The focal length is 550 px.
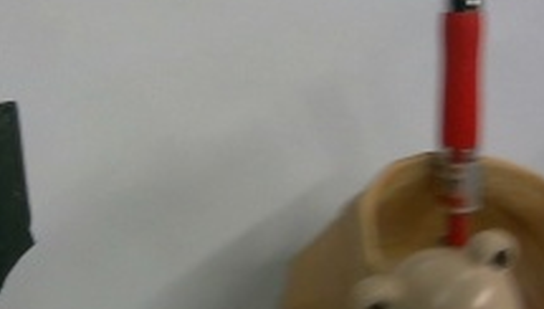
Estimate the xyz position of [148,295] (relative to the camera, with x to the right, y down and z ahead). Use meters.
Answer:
(-0.046, 0.051, 0.205)

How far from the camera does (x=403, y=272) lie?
0.410 feet

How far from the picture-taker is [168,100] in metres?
0.259

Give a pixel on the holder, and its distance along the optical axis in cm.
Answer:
(340, 305), 16.1 cm

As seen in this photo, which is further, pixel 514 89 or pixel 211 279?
pixel 514 89

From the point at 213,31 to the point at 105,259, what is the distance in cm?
13.9

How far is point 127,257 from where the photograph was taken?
0.211m

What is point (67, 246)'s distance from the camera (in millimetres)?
208

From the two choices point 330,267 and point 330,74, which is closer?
point 330,267

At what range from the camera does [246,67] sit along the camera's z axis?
0.929 ft

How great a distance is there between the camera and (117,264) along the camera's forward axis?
0.684 feet

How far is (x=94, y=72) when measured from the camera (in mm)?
259

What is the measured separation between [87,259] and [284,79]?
0.437 feet

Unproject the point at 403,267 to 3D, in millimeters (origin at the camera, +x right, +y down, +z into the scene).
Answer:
(29, 25, 127)

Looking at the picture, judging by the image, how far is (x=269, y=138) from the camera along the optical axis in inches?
10.22

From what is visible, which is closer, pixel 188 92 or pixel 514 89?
pixel 188 92

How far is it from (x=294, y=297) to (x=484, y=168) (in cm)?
7.5

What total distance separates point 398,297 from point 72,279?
0.129 m
